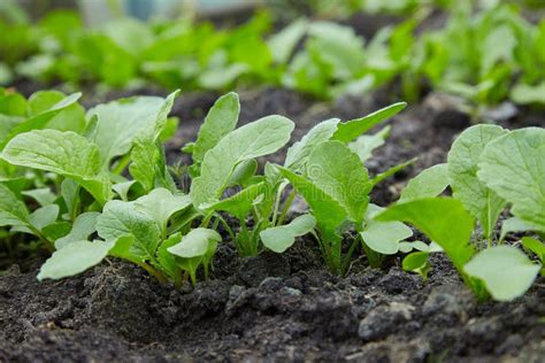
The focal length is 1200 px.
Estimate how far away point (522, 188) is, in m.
0.460
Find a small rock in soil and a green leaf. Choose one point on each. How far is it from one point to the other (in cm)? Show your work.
Small rock in soil: pixel (384, 321), depth ≈ 46.3 cm
Green leaf: pixel (469, 178), depth ≈ 48.5 cm
Difference across the image ≈ 6.6 cm
Depth difference = 48.5 - 46.3 = 2.2 cm
Distance = √(difference across the image² + depth difference²) = √(6.6² + 2.2²) = 7.0 cm
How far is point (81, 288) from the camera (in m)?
0.541
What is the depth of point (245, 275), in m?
0.507
